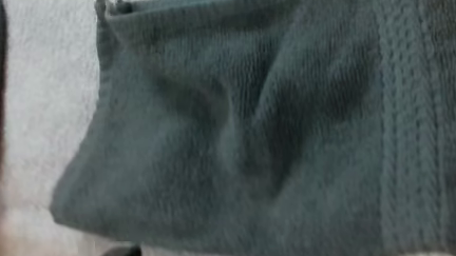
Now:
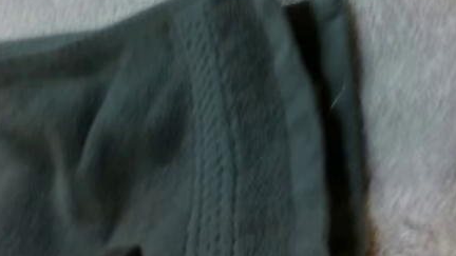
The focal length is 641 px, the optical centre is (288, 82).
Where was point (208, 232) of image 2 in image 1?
[403, 182]
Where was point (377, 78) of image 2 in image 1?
out of view
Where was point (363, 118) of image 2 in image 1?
out of view
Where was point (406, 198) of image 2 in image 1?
out of view
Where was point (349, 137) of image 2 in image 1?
out of view
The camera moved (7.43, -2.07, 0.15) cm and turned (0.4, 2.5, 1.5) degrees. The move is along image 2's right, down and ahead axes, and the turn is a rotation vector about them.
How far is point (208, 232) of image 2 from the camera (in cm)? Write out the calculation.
In image 1: (403, 182)
Lens distortion: small
Corrected for the turn = (403, 182) rotated by (-0.4, -2.5, -1.5) degrees = (377, 183)
Disparity in x = 377 - 208 = 169 px
Pixels from centre = 377 - 288 = 89 px
Depth = (focal length * move right - pixels from centre * move ahead) / disparity = (641 * 7.43 - 89 * 0.15) / 169 = (4762.63 - 13.35) / 169 = 4749.28 / 169 = 28.1 cm
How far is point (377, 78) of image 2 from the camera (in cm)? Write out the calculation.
In image 1: out of view, so can't triangulate
Estimated depth: about 25.3 cm
